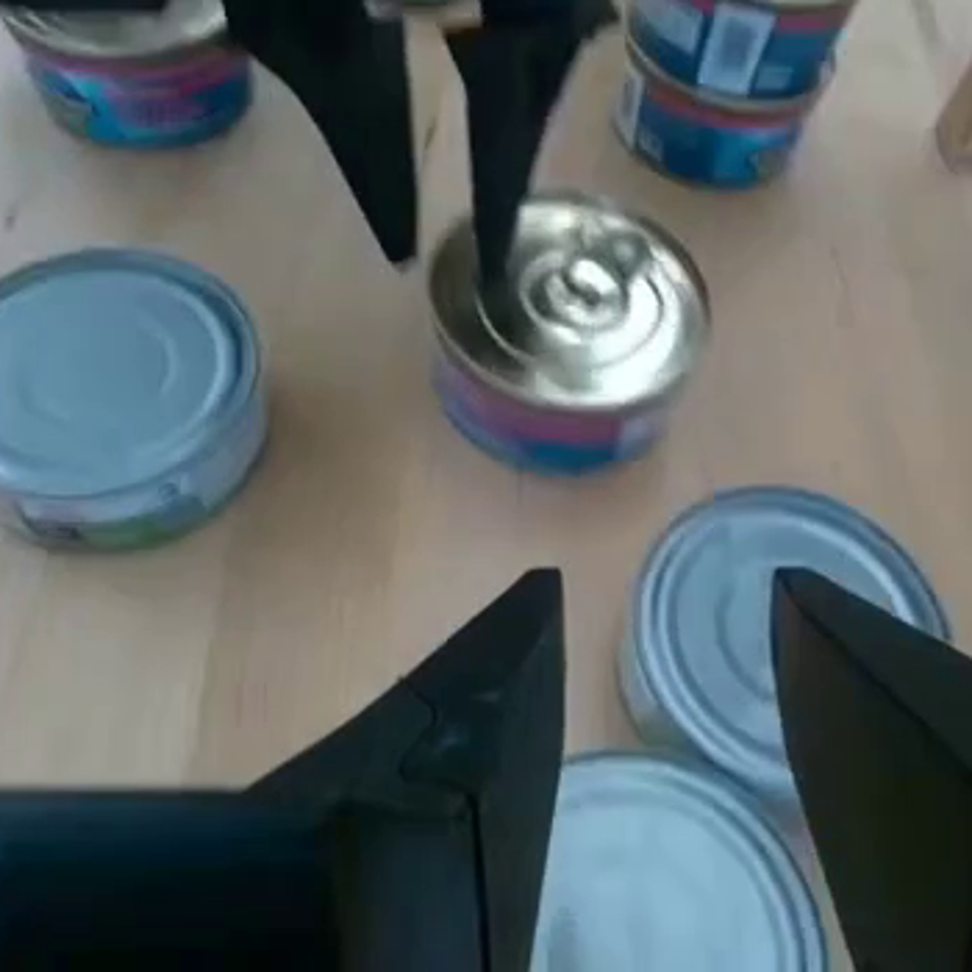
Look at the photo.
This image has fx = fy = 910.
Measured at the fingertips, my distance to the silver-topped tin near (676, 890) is 0.113 m.
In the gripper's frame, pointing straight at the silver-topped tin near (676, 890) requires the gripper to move down.
